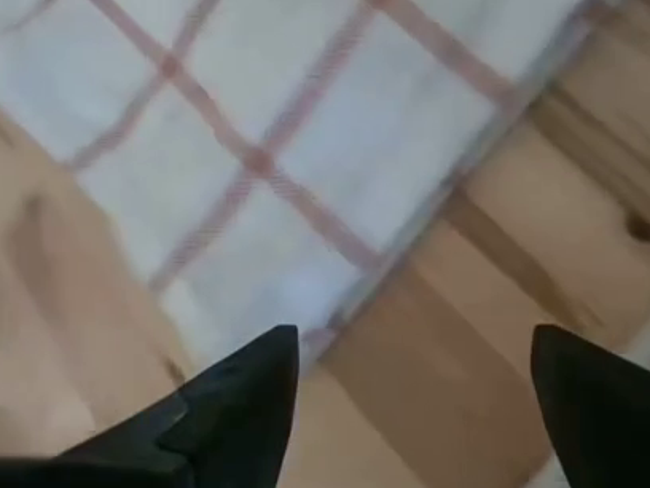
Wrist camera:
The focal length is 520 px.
Tell which is farther away: pixel (566, 461) or pixel (426, 88). Reply in plain English.
Answer:
Comparing how far pixel (566, 461) and pixel (426, 88) are from the camera, the farther is pixel (426, 88).
How far apart, point to point, are pixel (553, 358) and pixel (609, 238)? In cm, please. Reply in plain English.
Answer:
The distance of pixel (553, 358) from pixel (609, 238) is about 5.3 centimeters.
How much distance separates the camera from pixel (553, 358)? In cm, please. Reply in plain English.
Answer:
From the viewpoint of this photo, pixel (553, 358) is 9.0 centimeters away.
Which has the larger distance to the camera, pixel (335, 286) or pixel (609, 238)? Reply in plain English.
Answer:
Of pixel (335, 286) and pixel (609, 238), the more remote from the camera is pixel (335, 286).
what depth is pixel (548, 447) at
In cm, please. Reply in plain English.
Answer:
The scene depth at pixel (548, 447) is 13.0 centimeters.
Along the viewing direction, how far away is pixel (137, 260)? In cm, please. Reply in plain English.
Answer:
The camera's distance to pixel (137, 260) comes out to 19.5 centimeters.
